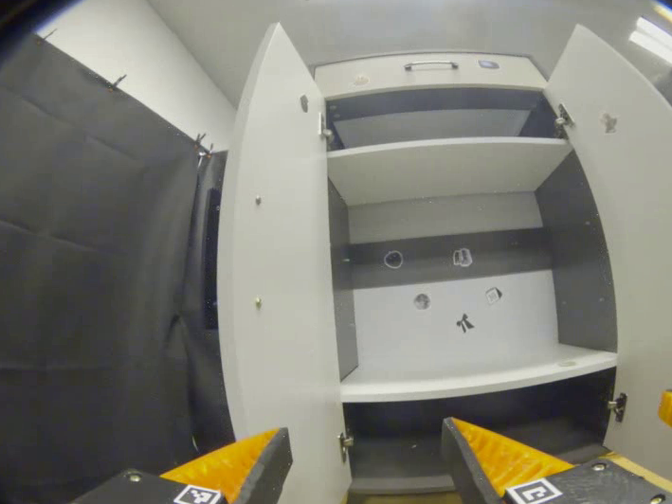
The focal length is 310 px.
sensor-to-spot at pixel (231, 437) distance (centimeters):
89.7
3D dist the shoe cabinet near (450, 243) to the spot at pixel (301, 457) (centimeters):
61.2
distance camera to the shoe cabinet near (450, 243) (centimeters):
69.5
